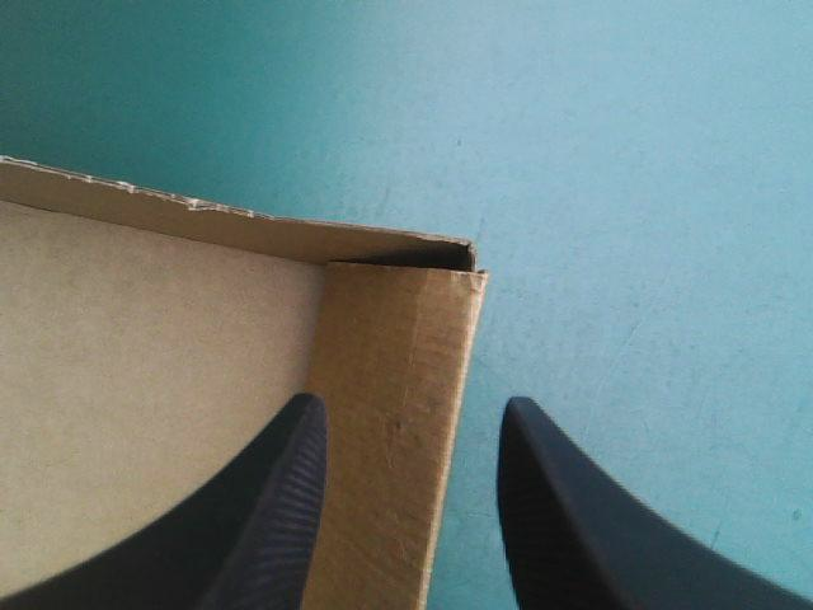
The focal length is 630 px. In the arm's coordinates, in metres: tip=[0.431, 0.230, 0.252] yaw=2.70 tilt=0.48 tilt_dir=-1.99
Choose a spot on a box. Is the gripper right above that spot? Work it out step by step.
Box: pixel (165, 318)
Where the gripper would land: (410, 409)
Offset right in the image ≈ -0.107 m
Offset up in the image ≈ 0.030 m
Image right, in the arm's axes = (cos(yaw), sin(yaw)) = (cos(2.70), sin(2.70)) = (-0.904, 0.427)
Image up, in the arm's axes = (-sin(yaw), cos(yaw)) = (-0.427, -0.904)
Move = offset right × image right + offset up × image up = -0.107 × (-0.904, 0.427) + 0.030 × (-0.427, -0.904) = (0.084, -0.073) m
Target = tip + move = (0.431, 0.230) + (0.084, -0.073) = (0.515, 0.157) m
Length of the move = √(0.084² + (-0.073)²) = 0.111 m
Lined up (within 0.02 m)? 0.111 ≥ 0.02, so no
